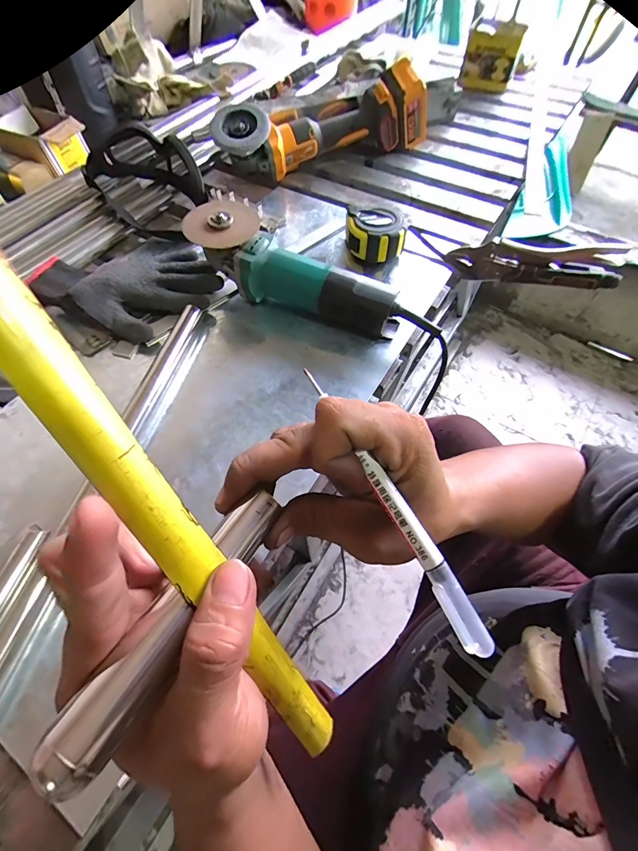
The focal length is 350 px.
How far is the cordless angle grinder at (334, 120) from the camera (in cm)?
60.9
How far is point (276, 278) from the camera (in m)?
0.404
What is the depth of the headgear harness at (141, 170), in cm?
53.6
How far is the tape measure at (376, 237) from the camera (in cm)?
50.6
